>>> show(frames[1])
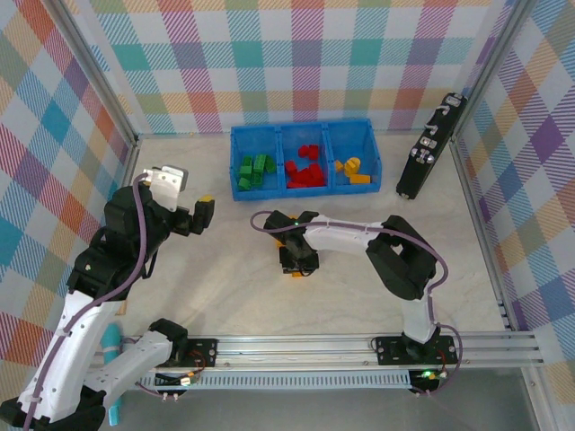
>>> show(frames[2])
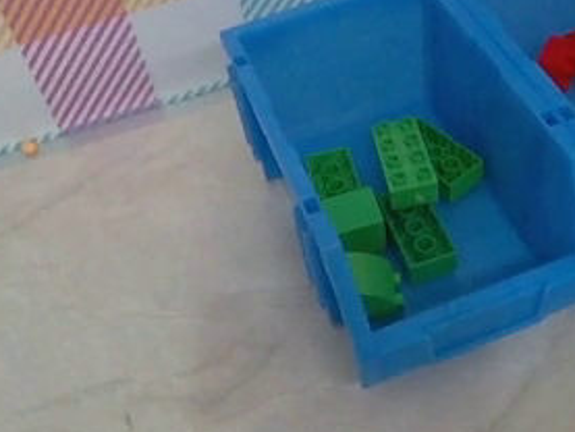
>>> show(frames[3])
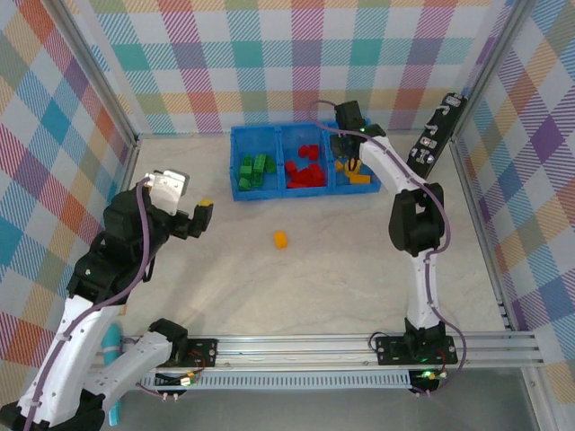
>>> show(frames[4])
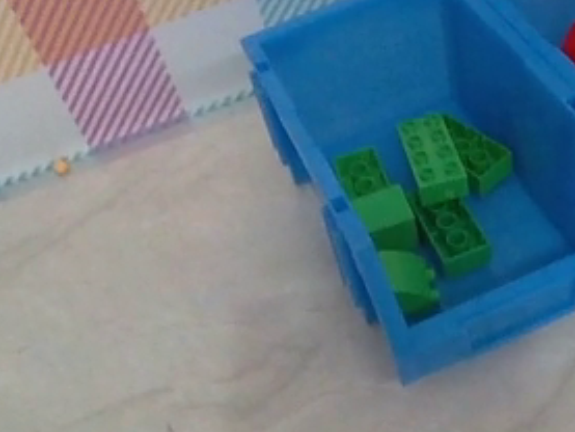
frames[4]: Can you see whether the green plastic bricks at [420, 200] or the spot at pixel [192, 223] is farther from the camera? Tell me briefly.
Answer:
Looks like the spot at pixel [192, 223].
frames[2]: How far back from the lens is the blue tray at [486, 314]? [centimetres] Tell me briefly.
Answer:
Roughly 44.7 cm from the viewpoint.
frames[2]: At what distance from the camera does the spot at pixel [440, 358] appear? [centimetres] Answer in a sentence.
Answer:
It's about 46.1 cm away.
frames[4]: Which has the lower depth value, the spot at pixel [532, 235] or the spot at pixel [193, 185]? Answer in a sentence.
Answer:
The spot at pixel [532, 235] is closer to the camera.
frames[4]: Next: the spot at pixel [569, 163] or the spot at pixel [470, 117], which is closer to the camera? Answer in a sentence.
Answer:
It's the spot at pixel [569, 163].
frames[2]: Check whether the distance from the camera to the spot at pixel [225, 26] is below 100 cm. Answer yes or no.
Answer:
yes
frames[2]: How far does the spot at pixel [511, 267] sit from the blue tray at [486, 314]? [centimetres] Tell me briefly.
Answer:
Straight line: 8.2 cm.
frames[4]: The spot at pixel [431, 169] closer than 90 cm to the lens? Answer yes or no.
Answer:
yes
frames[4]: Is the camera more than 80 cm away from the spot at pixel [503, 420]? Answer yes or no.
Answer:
no
